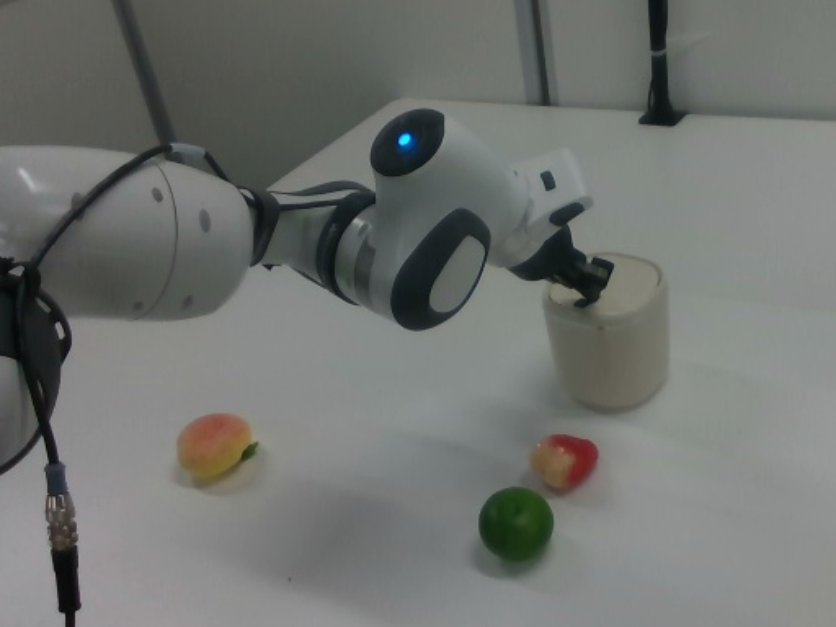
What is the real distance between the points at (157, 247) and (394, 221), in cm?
22.8
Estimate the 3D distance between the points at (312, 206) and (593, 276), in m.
0.29
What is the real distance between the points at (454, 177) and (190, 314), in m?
0.25
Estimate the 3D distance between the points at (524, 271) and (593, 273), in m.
0.07
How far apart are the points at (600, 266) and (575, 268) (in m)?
0.03
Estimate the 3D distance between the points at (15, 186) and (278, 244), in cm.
28.7
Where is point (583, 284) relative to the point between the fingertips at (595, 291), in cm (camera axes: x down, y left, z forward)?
-0.5, 1.6, -4.8
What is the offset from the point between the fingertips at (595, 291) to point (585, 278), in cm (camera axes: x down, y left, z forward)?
-1.2, 1.4, -5.1
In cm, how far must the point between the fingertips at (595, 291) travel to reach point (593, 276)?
9.6
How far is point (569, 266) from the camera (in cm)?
97.8
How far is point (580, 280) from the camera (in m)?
1.05
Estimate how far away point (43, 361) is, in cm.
53.7
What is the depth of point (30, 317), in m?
0.54
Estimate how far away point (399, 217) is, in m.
0.80
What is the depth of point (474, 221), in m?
0.83
